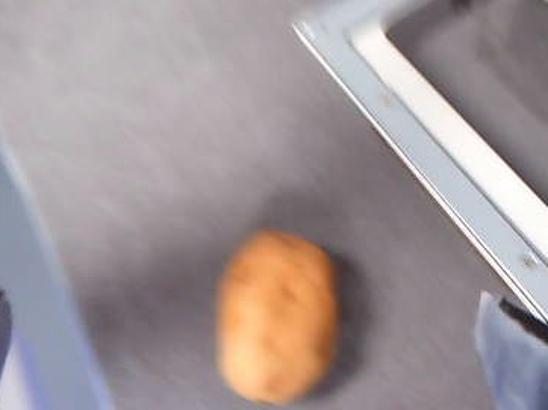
The potato at (277, 316) is approximately 6.9 centimetres in width.
